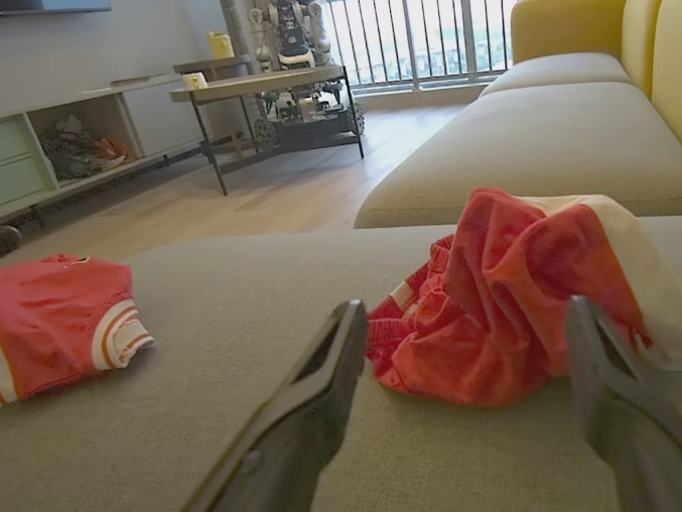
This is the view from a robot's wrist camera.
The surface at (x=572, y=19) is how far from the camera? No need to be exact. 222 centimetres.
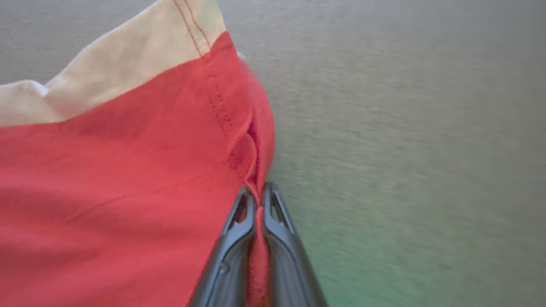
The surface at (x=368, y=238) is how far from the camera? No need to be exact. 14 centimetres.
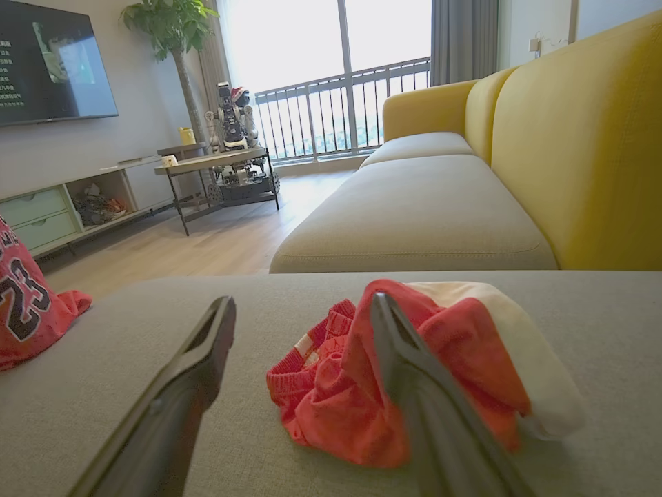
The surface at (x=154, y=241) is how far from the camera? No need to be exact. 213 centimetres.
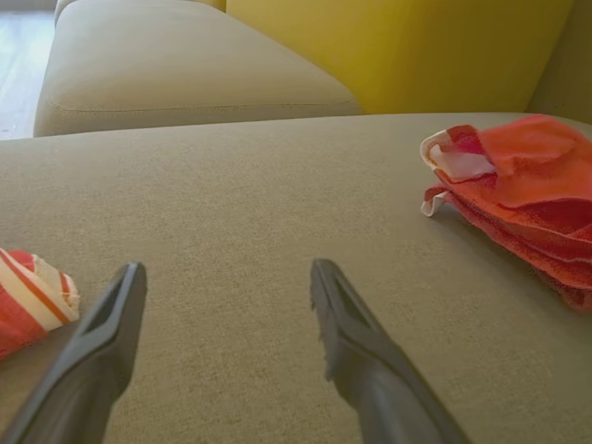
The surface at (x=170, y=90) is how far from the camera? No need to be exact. 66 centimetres.
